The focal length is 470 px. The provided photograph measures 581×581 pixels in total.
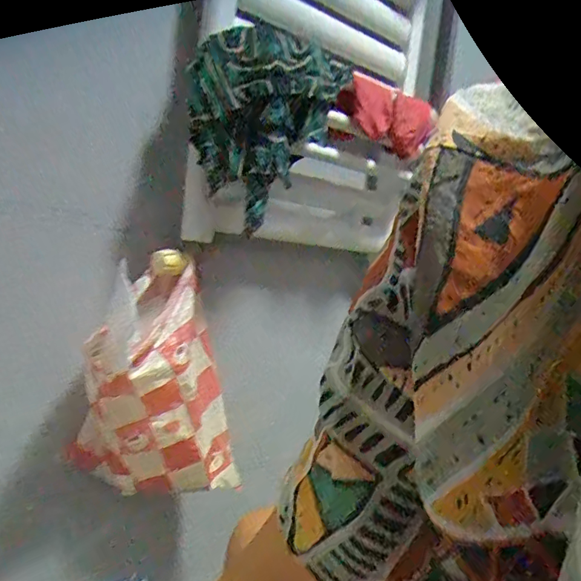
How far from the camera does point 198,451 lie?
2.198 feet

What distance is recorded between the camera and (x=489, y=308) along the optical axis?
0.193 meters

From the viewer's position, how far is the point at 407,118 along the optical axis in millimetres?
782

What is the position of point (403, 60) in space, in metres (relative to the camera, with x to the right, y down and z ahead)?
(0.219, -0.446, 0.917)

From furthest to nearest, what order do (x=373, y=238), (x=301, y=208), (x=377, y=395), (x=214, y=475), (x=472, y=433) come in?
(x=373, y=238) → (x=301, y=208) → (x=214, y=475) → (x=377, y=395) → (x=472, y=433)

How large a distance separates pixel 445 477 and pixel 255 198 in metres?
0.487

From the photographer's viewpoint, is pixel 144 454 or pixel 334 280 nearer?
pixel 144 454

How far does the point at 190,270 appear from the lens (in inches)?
26.34

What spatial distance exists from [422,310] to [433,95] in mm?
884

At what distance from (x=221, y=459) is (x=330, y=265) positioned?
413 mm

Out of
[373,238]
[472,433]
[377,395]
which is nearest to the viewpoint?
[472,433]

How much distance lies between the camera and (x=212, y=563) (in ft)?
2.660

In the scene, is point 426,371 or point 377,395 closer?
point 426,371

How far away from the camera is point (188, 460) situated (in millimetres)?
670

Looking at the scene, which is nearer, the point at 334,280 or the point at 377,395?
the point at 377,395

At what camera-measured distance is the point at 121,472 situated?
0.661 m

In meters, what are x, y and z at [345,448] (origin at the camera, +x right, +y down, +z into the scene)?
(0.028, 0.081, 0.241)

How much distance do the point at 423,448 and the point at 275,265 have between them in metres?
0.652

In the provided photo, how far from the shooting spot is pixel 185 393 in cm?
63.1

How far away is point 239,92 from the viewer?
0.604 metres

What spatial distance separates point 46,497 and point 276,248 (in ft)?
1.714

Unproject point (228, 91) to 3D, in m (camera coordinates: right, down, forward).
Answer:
(-0.078, -0.251, 0.598)

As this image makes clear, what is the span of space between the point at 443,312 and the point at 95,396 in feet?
1.624
